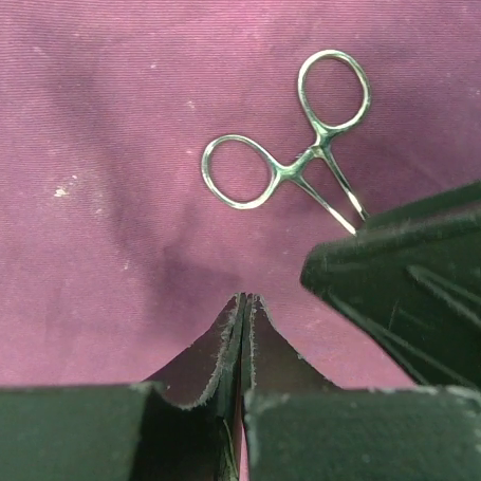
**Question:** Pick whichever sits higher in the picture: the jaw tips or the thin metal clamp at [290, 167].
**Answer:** The thin metal clamp at [290, 167] is higher in the picture.

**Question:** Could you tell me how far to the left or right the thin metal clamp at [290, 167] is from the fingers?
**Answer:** Maybe 1.5 cm to the right.

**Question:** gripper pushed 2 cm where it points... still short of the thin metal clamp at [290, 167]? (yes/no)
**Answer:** yes

